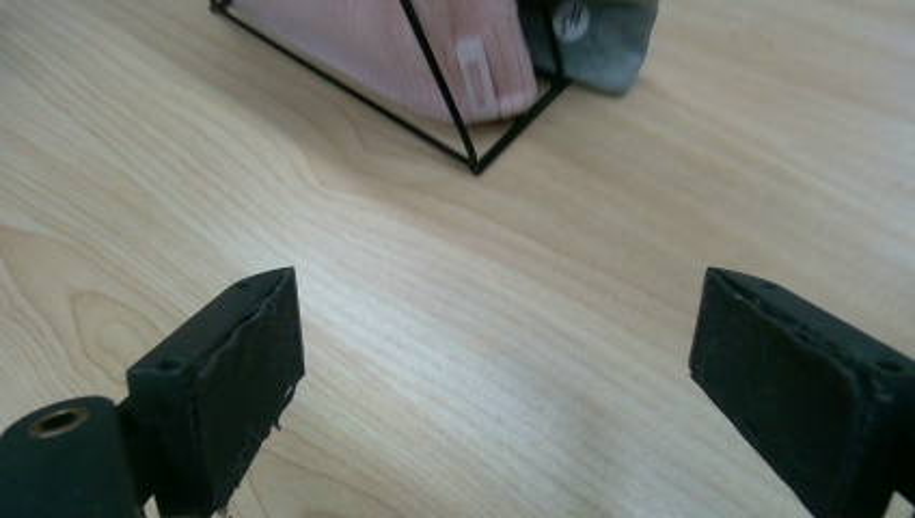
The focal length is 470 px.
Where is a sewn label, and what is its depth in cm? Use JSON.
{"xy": [471, 52], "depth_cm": 17.3}
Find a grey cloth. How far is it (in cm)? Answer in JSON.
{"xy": [601, 26], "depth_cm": 20.0}
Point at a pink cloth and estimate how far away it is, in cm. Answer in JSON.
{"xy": [354, 33], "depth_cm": 20.0}
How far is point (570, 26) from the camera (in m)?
0.203
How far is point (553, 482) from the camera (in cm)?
13.9
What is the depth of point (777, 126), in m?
0.203
